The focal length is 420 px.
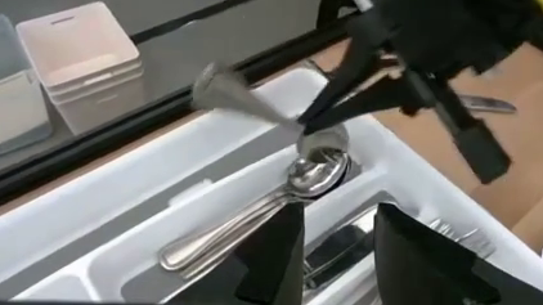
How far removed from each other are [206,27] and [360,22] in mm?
1837

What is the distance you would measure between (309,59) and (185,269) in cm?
28.9

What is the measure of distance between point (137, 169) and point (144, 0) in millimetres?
1989

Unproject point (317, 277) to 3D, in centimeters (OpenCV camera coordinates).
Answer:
(3.5, 9.6, 32.0)

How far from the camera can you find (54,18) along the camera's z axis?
151.3cm

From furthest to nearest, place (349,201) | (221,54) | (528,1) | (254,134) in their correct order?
(221,54) > (254,134) > (349,201) > (528,1)

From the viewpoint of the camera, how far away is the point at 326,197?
349mm

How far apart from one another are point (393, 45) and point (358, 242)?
0.170 meters

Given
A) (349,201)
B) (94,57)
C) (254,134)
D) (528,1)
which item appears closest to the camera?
(528,1)

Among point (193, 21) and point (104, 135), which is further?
point (193, 21)

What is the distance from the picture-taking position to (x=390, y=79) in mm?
251

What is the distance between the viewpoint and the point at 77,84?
127.3cm

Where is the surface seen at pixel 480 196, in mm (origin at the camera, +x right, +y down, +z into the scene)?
(201, 42, 391)

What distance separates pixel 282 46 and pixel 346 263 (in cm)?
27.2

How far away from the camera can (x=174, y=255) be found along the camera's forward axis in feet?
1.082

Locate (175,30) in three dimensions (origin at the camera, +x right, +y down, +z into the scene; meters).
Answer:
(-0.443, -0.567, 1.950)

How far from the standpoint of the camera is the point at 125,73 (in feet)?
4.436

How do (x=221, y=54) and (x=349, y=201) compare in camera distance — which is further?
(x=221, y=54)

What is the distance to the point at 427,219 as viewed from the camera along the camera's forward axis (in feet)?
1.148

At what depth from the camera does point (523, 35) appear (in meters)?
0.219

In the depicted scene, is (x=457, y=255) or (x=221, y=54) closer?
(x=457, y=255)

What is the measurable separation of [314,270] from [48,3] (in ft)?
7.271

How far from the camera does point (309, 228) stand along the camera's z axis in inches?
13.37
